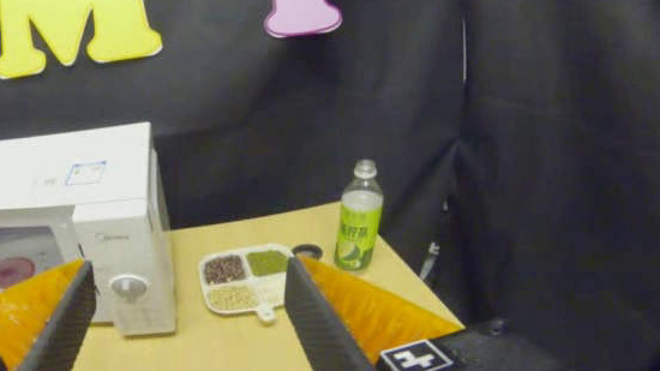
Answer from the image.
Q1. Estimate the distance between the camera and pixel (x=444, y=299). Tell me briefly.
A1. Measured from the camera, pixel (x=444, y=299) is 1346 millimeters away.

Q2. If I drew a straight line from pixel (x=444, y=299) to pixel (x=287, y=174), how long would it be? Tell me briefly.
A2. As the crow flies, pixel (x=444, y=299) to pixel (x=287, y=174) is 888 millimeters.

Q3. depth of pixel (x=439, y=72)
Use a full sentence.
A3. The distance between the camera and pixel (x=439, y=72) comes out to 944 millimeters.

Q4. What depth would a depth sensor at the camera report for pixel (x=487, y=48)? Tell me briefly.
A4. The distance from the camera to pixel (x=487, y=48) is 874 millimeters.

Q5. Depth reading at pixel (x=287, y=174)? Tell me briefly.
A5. Judging by eye, pixel (x=287, y=174) is 888 millimeters from the camera.

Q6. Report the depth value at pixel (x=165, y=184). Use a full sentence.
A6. Seen from the camera, pixel (x=165, y=184) lies at a depth of 770 millimeters.

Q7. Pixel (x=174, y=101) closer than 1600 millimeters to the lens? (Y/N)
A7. Y

